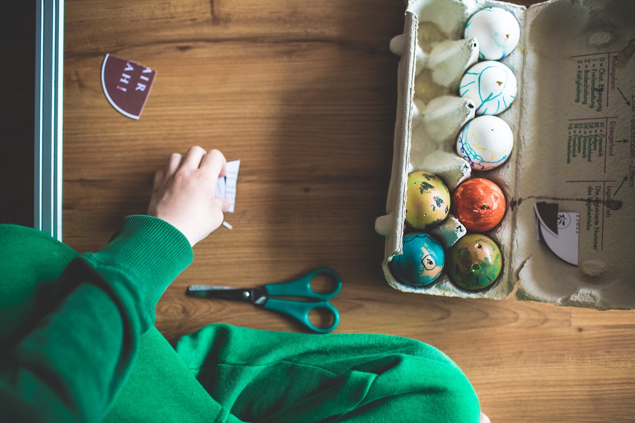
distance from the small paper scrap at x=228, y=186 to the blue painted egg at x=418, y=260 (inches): 7.2
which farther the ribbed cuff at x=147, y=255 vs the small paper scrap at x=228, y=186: small paper scrap
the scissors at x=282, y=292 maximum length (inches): 5.3
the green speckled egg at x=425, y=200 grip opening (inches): 1.8
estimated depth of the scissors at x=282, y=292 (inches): 18.3
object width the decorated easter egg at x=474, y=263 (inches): 1.7
